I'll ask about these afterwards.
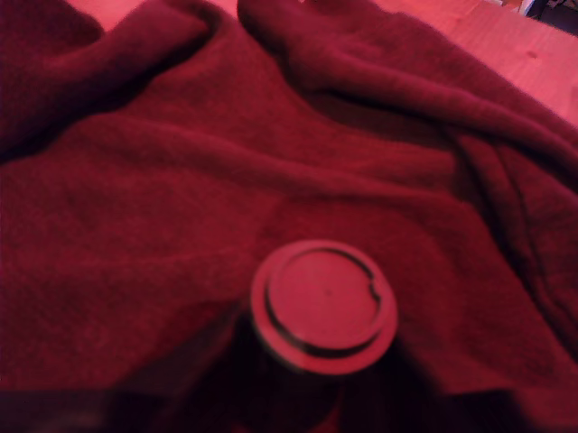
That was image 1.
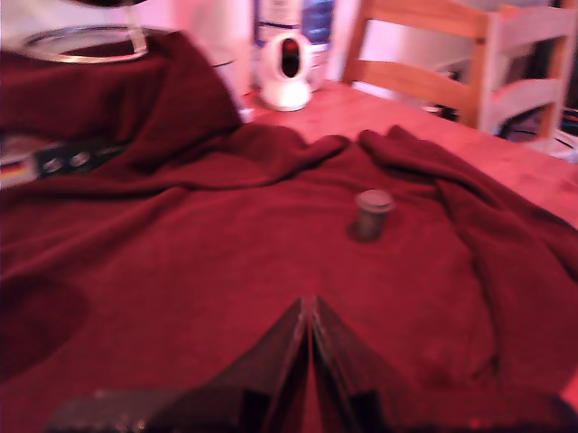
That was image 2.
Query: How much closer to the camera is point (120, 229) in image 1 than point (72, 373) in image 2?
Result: 13.1 cm
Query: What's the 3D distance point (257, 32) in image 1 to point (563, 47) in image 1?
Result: 26.0 cm
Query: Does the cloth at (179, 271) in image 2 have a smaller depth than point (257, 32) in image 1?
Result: no
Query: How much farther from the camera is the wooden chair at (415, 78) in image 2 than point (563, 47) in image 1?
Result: 53.8 cm
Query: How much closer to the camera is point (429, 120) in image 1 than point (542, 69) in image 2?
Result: 90.6 cm
